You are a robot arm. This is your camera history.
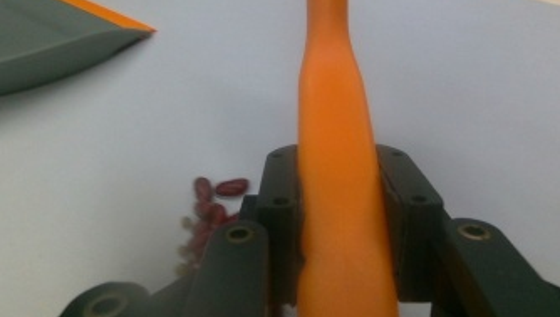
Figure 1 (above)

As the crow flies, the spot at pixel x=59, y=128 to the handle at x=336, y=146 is 7.4 in.
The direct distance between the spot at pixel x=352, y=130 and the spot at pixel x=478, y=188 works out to 4.4 in.
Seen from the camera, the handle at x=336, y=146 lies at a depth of 3.5 in.
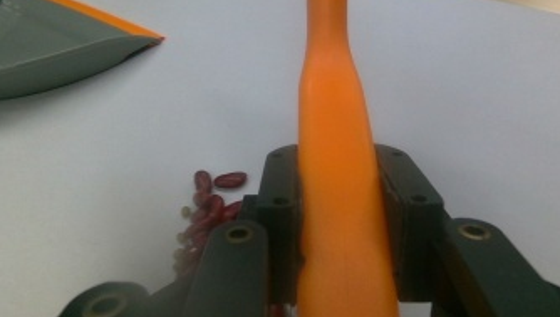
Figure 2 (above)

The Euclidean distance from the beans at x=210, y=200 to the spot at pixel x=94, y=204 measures 2.3 in.
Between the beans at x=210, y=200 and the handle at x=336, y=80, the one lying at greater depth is the beans.
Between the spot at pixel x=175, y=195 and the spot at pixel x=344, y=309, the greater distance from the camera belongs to the spot at pixel x=175, y=195.
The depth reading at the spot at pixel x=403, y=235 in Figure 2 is 2.9 in.
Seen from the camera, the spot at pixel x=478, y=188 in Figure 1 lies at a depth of 6.7 in.
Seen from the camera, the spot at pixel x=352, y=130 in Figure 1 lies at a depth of 3.6 in.
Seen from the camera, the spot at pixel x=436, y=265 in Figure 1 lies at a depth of 2.8 in.
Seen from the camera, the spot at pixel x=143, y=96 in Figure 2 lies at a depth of 9.4 in.
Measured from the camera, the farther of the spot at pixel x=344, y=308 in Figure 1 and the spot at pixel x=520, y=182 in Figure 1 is the spot at pixel x=520, y=182 in Figure 1.
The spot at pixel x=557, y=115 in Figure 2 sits 7.8 in from the camera.
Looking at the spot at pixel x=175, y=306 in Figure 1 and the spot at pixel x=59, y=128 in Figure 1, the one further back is the spot at pixel x=59, y=128 in Figure 1.
